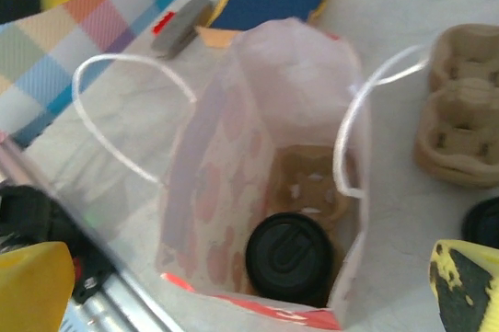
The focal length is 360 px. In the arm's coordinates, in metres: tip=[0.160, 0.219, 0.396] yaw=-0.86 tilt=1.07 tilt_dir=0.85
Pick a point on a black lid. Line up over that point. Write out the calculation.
Black lid: pixel (288, 256)
Spot straight below the gripper: (309, 316)
Gap right in the image ≈ -0.028 m
Gap up in the image ≈ 0.065 m
Image right, in the arm's axes = (cos(yaw), sin(yaw)) = (cos(-0.86), sin(-0.86)) = (0.652, -0.758)
Image up, in the arm's axes = (-sin(yaw), cos(yaw)) = (0.758, 0.652)
Move = gap right * image right + gap up * image up = -0.028 * (0.652, -0.758) + 0.065 * (0.758, 0.652) = (0.031, 0.064) m
Goal = tip + move = (0.160, 0.219) + (0.031, 0.064) = (0.191, 0.283) m
Distance to move = sqrt(0.031^2 + 0.064^2) = 0.071 m
Lined up already (within 0.02 m)? 0.071 >= 0.02, so no
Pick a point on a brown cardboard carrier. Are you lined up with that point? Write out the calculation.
Brown cardboard carrier: pixel (472, 135)
Spot straight below the gripper: (309, 316)
Gap right in the image ≈ 0.199 m
Gap up in the image ≈ 0.210 m
Image right, in the arm's axes = (cos(yaw), sin(yaw)) = (cos(-0.86), sin(-0.86)) = (0.652, -0.758)
Image up, in the arm's axes = (-sin(yaw), cos(yaw)) = (0.758, 0.652)
Move = gap right * image right + gap up * image up = 0.199 * (0.652, -0.758) + 0.210 * (0.758, 0.652) = (0.289, -0.014) m
Goal = tip + move = (0.160, 0.219) + (0.289, -0.014) = (0.449, 0.205) m
Distance to move = sqrt(0.289^2 + (-0.014)^2) = 0.289 m
Lined up (within 0.02 m)? 0.289 >= 0.02, so no
